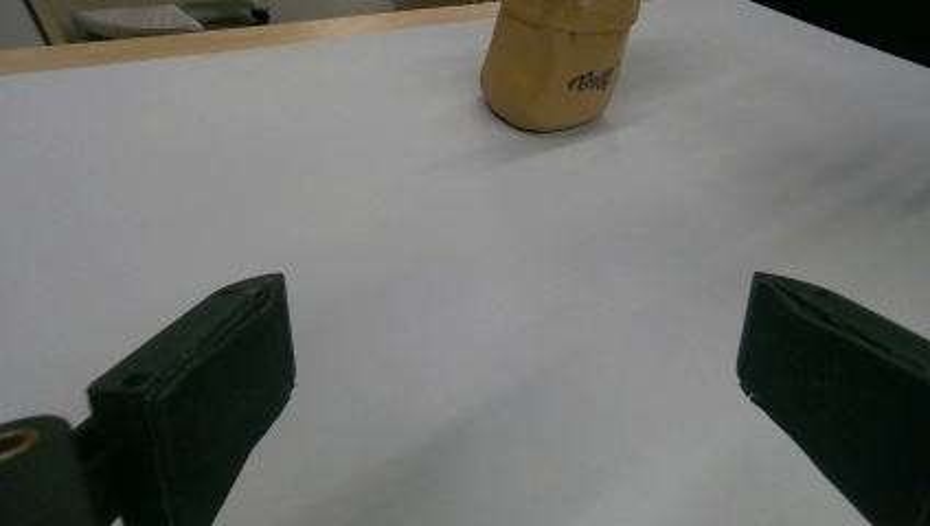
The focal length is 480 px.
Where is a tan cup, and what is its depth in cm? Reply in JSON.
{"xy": [553, 66], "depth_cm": 25.9}
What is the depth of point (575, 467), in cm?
14.5
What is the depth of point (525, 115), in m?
0.28
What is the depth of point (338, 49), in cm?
34.8
